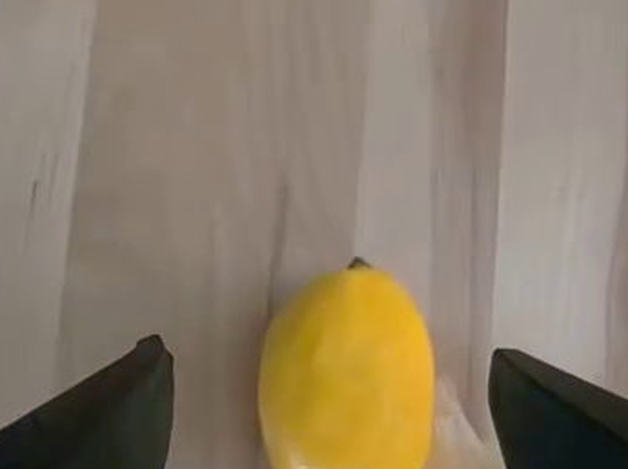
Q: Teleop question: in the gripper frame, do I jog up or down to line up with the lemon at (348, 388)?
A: down
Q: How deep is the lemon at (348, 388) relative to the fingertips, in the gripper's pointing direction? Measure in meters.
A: 0.026 meters
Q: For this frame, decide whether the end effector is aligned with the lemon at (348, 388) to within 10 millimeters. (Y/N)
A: N
